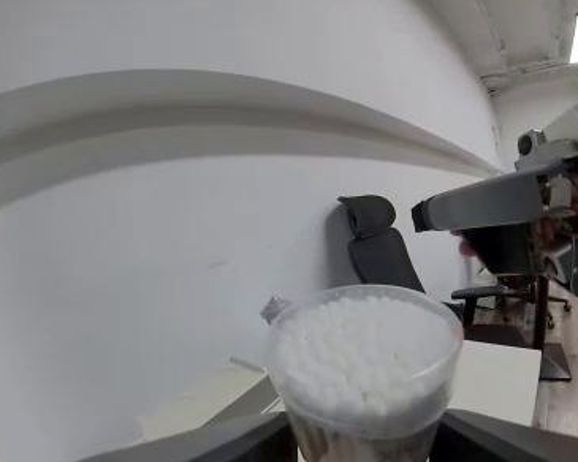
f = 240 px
The camera depth at the surface at (220, 326) is 0.64 meters.
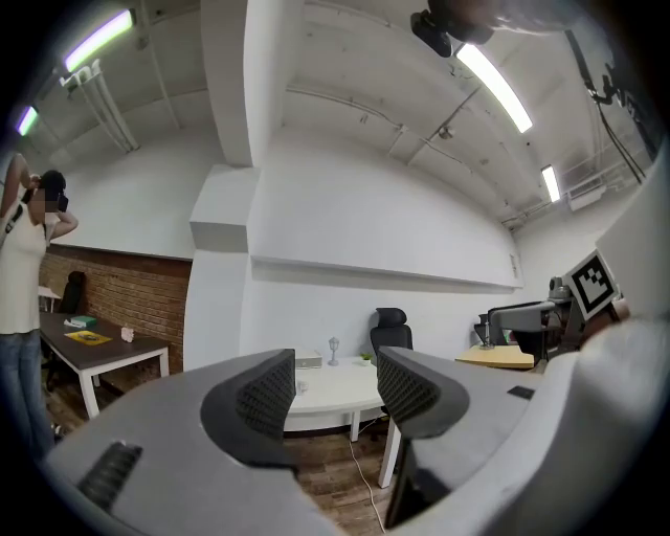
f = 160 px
The camera depth at the surface at (238, 261) is 0.99 meters.
